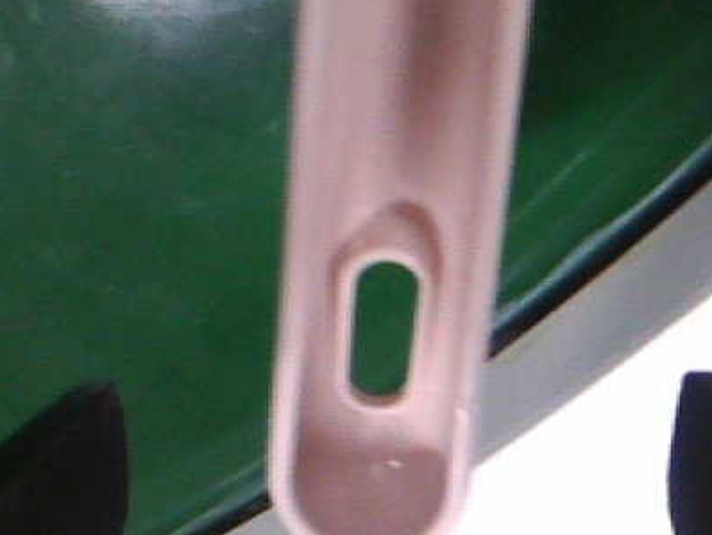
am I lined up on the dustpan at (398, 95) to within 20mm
No
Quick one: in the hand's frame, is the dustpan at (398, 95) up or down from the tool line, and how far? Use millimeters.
up 42
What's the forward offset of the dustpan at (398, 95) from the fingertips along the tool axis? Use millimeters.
24
